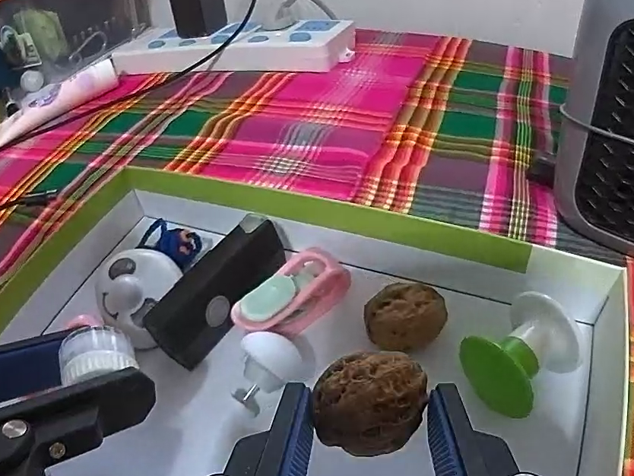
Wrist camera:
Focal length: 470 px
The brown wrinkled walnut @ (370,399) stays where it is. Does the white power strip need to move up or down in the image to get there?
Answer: down
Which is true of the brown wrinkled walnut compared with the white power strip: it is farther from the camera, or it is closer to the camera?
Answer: closer
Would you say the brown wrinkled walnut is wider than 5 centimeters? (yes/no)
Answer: no
